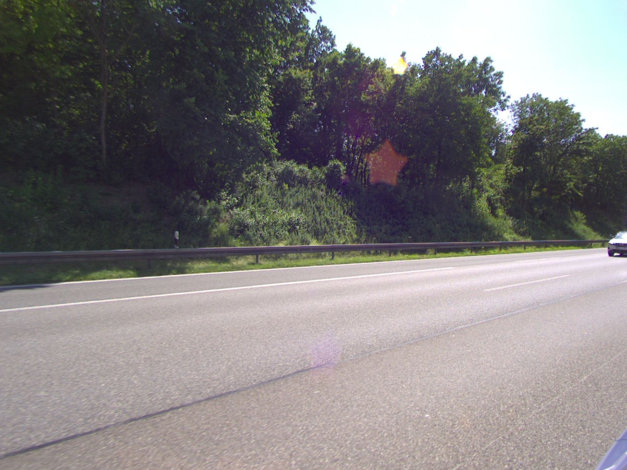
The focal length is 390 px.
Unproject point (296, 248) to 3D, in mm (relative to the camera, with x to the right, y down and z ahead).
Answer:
(-686, 542, 16503)

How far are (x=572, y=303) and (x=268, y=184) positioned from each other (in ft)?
61.8

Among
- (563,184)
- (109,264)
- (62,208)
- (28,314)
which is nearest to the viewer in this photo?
(28,314)

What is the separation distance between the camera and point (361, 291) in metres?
9.41

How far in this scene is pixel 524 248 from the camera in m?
29.8

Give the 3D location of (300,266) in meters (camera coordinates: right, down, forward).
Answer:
(-0.52, 1.20, 15.78)

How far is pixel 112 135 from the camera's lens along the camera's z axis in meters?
23.0

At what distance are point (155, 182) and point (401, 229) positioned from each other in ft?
51.8

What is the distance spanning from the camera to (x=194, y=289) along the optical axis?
31.9 ft

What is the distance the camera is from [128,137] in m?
25.0

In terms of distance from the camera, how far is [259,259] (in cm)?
1549

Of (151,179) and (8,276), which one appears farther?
(151,179)

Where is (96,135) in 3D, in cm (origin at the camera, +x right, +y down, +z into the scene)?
(-1049, -464, 1929)

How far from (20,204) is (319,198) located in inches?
593

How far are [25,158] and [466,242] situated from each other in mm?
23375

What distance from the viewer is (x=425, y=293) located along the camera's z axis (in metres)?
9.21

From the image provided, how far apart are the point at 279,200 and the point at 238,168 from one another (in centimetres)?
413

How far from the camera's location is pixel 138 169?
20.0m

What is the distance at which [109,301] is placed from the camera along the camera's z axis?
817 centimetres

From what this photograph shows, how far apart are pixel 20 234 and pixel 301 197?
14.2m

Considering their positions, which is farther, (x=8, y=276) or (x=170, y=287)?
(x=8, y=276)

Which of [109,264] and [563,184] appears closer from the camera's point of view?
[109,264]

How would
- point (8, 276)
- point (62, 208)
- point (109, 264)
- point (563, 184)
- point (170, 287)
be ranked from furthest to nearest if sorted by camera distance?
point (563, 184)
point (62, 208)
point (109, 264)
point (8, 276)
point (170, 287)
